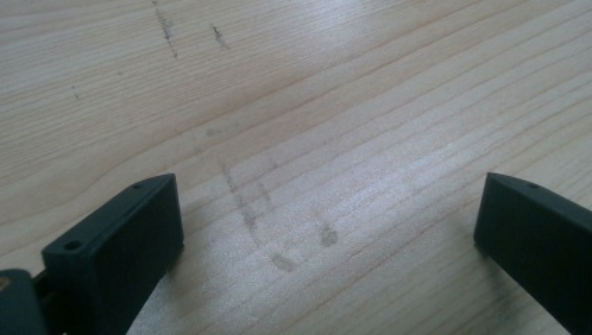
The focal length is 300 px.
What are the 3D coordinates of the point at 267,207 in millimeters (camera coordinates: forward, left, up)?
(105, 10, -14)

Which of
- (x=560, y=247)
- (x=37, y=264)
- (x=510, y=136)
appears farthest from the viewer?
(x=510, y=136)

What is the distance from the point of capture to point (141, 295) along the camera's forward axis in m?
0.07

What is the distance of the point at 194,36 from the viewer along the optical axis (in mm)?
139

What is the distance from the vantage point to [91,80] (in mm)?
128

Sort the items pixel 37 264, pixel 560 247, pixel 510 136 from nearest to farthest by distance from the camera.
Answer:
pixel 560 247 → pixel 37 264 → pixel 510 136

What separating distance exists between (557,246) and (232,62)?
125mm

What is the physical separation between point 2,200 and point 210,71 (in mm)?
88

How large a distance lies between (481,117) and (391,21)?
6.2cm

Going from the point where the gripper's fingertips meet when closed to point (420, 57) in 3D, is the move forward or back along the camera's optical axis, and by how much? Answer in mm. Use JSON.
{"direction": "forward", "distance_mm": 21}

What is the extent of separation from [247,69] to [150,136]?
49 mm

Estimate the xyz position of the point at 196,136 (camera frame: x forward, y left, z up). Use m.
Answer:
(0.117, 0.038, 0.012)

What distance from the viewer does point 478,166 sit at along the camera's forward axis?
11.2cm

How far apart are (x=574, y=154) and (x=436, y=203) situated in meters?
0.06

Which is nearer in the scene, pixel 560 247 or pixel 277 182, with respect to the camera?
pixel 560 247

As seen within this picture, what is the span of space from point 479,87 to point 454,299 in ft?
0.29

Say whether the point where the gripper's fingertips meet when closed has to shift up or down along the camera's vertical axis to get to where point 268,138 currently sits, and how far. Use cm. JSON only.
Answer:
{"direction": "up", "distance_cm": 1.9}

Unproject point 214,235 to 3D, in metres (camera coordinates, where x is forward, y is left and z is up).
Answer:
(0.100, 0.027, -0.022)

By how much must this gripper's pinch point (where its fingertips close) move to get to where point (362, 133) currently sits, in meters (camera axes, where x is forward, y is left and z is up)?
(0.004, -0.016, 0.021)

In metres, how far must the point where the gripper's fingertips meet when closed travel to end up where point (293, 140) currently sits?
0.02

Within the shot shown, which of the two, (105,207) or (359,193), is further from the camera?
(359,193)

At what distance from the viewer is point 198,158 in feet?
0.37

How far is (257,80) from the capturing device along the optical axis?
0.421 ft

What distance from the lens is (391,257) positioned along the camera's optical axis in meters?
0.10

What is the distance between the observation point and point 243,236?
0.10 m

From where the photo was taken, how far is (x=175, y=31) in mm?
140

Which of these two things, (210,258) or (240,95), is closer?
(210,258)
